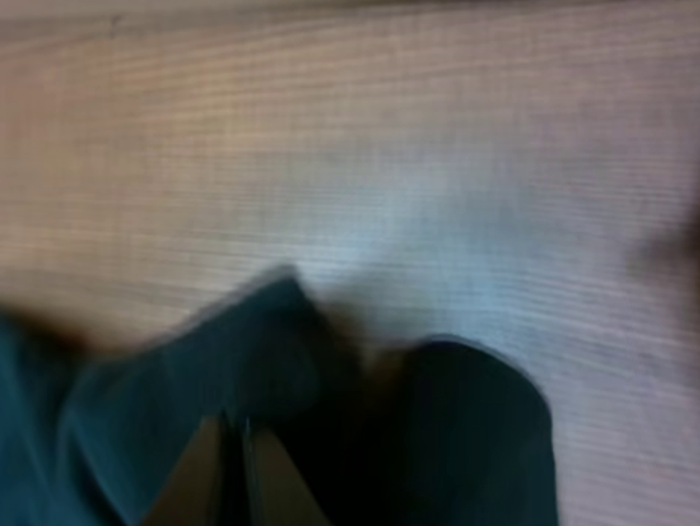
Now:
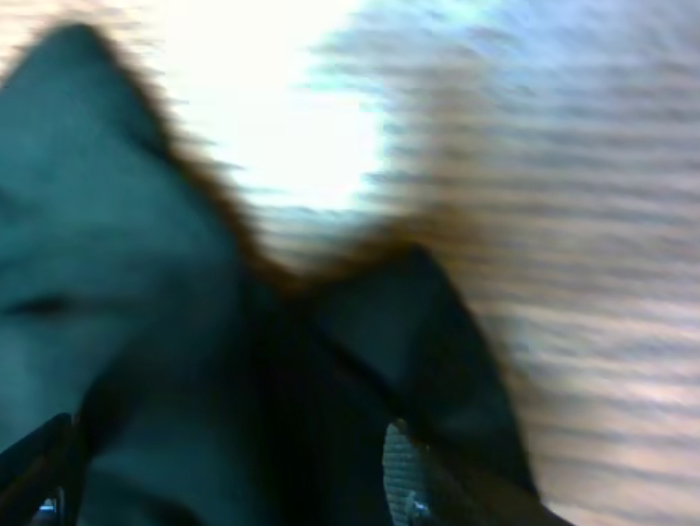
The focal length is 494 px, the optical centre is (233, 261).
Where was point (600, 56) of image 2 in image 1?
[650, 456]
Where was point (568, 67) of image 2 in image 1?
[634, 458]
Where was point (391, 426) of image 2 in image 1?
on the gripper
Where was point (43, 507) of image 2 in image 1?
on the gripper
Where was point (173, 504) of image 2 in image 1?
out of view
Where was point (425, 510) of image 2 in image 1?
on the gripper
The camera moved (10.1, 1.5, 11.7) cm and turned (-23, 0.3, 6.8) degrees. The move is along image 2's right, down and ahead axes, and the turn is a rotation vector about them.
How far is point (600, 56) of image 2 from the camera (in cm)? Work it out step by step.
Same point in image 1: (650, 456)
Lens distortion: small
With the camera's turn undone = (650, 456) rotated by (23, -0.3, -6.8) degrees = (632, 202)
Shift in y = 202 - 56 = 146 px
Pixels from centre = 202 - 261 = -59 px
Depth = (focal length * move down - pixels from centre * move ahead) / shift = (494 * 1.5 - (-59) * 11.7) / 146 = (741 - (-690.3)) / 146 = 1431.3 / 146 = 9.8 cm
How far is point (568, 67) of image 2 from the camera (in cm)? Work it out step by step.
Same point in image 1: (634, 458)
Lens distortion: small
With the camera's turn undone = (634, 458) rotated by (23, -0.3, -6.8) degrees = (616, 205)
Shift in y = 205 - 67 = 138 px
Pixels from centre = 205 - 261 = -56 px
Depth = (focal length * move down - pixels from centre * move ahead) / shift = (494 * 1.5 - (-56) * 11.7) / 138 = (741 - (-655.2)) / 138 = 1396.2 / 138 = 10.1 cm
